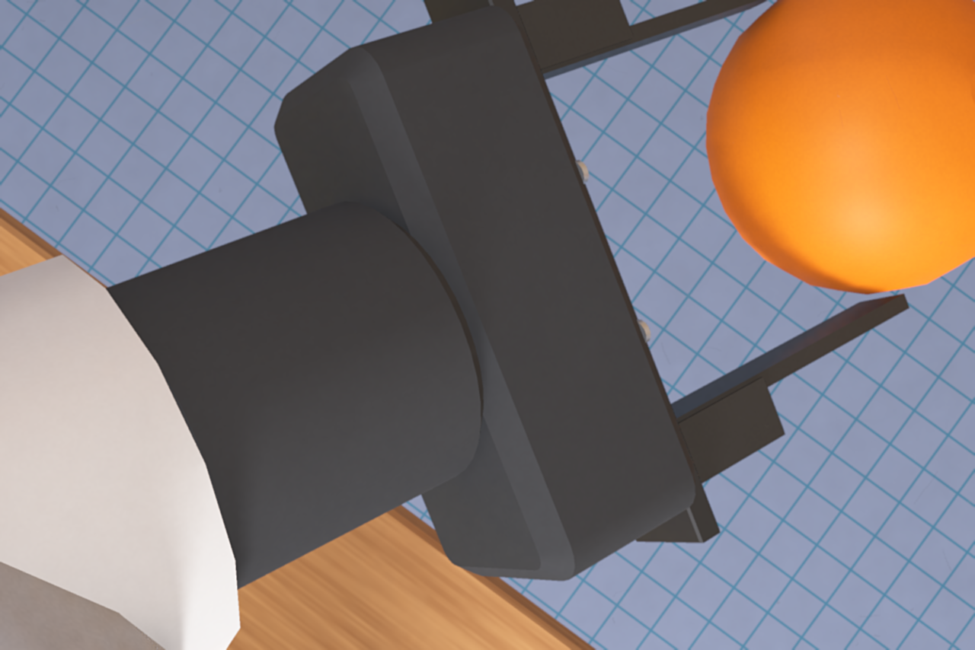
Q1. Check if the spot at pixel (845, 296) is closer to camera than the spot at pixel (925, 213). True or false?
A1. false

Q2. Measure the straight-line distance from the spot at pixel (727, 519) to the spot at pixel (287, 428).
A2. ~121.8 cm

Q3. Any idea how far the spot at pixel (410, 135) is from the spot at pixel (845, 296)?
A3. ~121.7 cm

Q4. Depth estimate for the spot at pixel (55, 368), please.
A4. ~19.8 cm

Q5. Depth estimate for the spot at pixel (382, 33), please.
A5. ~140.9 cm

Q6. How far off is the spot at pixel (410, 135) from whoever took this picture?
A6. ~24.3 cm

